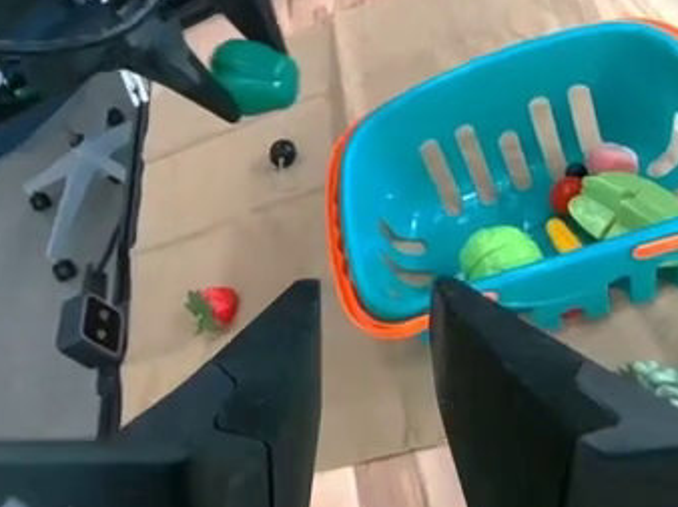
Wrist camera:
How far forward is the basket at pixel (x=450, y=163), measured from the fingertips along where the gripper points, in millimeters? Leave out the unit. 353
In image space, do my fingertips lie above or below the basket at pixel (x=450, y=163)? Below
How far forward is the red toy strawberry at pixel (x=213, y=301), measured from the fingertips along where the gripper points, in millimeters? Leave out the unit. 349
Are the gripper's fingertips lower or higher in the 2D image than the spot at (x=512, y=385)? Higher
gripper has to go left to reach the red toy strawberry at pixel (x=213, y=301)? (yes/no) Yes
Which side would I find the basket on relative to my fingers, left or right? right
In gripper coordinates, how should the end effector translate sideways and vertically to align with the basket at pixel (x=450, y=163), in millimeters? 81 right; 90 down
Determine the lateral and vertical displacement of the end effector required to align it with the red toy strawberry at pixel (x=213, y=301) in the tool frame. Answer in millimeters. 96 left; 202 down
